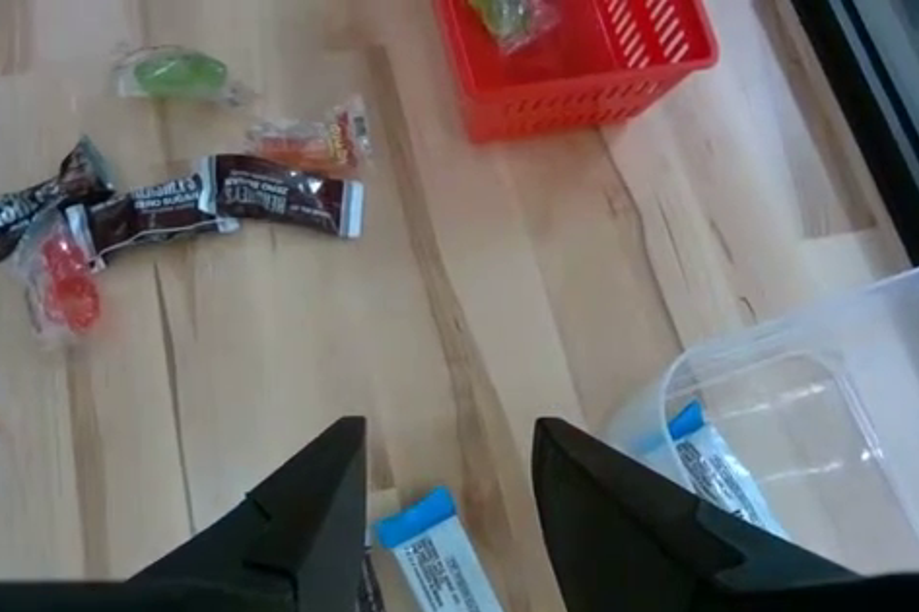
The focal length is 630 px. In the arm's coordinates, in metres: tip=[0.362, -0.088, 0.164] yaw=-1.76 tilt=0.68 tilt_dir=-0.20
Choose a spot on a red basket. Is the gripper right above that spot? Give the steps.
Red basket: at (624, 47)
Spot straight below the gripper: (431, 514)
Gap right in the image ≈ 0.100 m
Gap up in the image ≈ 0.227 m
Image right, in the arm's axes = (cos(yaw), sin(yaw)) = (cos(-1.76), sin(-1.76)) = (-0.188, -0.982)
Image up, in the arm's axes = (-sin(yaw), cos(yaw)) = (0.982, -0.188)
Move = gap right * image right + gap up * image up = 0.100 * (-0.188, -0.982) + 0.227 * (0.982, -0.188) = (0.204, -0.141) m
Target = tip + move = (0.362, -0.088) + (0.204, -0.141) = (0.566, -0.229) m
Distance to move = sqrt(0.204^2 + (-0.141)^2) = 0.248 m
Lined up (within 0.02 m)? 0.248 >= 0.02, so no
